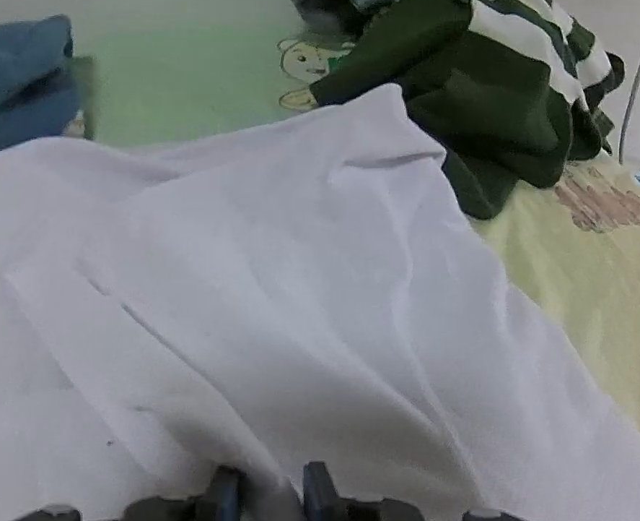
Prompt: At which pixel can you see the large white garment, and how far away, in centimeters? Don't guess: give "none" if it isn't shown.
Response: x=268, y=296, 21.1 cm

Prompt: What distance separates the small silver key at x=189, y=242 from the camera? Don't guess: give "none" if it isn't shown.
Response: none

